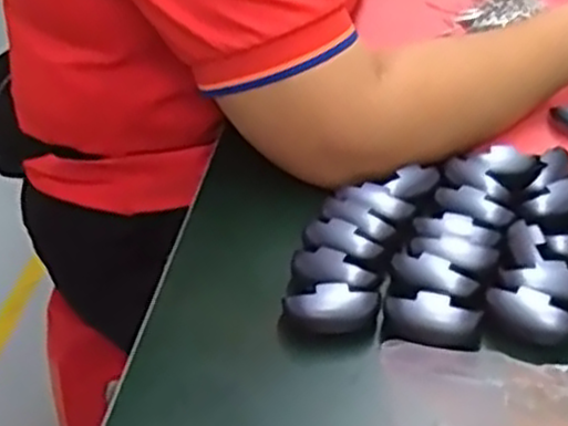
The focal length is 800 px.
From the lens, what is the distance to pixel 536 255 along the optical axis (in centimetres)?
46.2

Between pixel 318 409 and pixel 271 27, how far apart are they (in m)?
0.24

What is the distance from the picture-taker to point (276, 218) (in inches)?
20.99

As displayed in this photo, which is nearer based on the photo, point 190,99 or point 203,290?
point 203,290

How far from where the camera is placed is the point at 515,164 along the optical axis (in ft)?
1.78

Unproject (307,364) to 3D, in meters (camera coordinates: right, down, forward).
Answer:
(0.013, 0.087, 0.458)

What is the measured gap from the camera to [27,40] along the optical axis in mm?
661

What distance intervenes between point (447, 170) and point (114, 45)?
10.49 inches

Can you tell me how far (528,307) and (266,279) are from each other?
16.0 cm

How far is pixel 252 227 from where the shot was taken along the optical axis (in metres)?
0.53

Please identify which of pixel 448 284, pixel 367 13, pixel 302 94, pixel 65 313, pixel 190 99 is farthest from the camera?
pixel 65 313

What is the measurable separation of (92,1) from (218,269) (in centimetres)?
22.1

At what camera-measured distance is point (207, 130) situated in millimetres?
639

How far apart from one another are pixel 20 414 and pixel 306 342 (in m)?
1.22

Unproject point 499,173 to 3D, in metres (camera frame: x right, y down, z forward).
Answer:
(0.149, -0.028, 0.544)

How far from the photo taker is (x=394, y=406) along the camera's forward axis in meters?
0.33

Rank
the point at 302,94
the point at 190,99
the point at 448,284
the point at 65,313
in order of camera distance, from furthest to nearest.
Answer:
the point at 65,313
the point at 190,99
the point at 302,94
the point at 448,284

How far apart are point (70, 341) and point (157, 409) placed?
0.45 m

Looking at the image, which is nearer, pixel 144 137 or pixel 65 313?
pixel 144 137

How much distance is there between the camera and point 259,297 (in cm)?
48.9

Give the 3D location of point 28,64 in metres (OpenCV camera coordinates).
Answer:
(-0.212, -0.123, 0.682)

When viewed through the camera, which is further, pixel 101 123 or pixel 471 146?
pixel 101 123

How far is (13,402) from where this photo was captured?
5.079 ft
